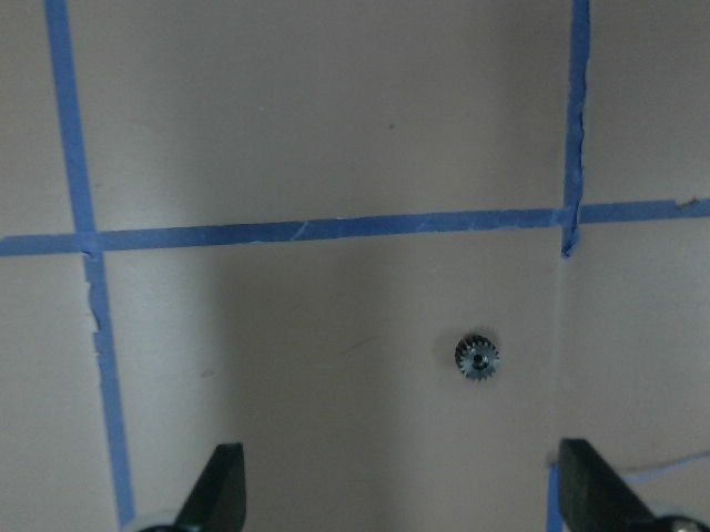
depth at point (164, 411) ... 0.275 metres
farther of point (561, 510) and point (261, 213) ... point (261, 213)
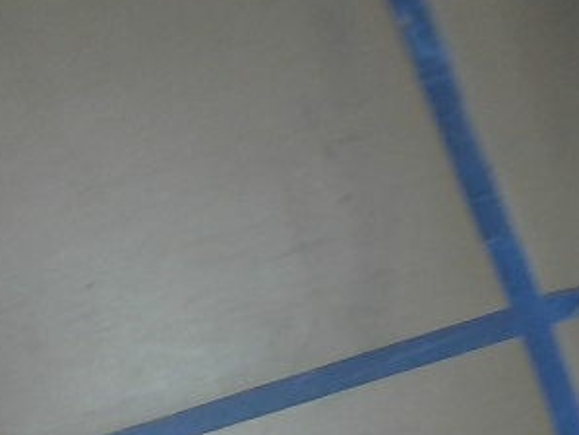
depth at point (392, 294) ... 0.269 metres
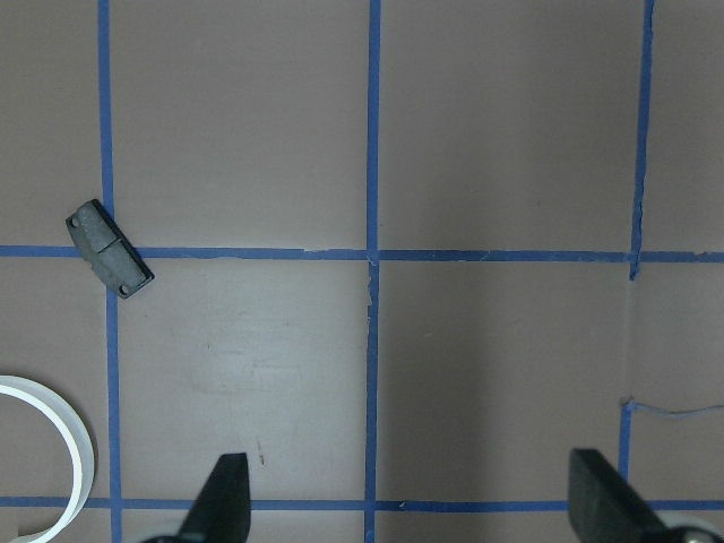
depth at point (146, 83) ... 0.468 metres
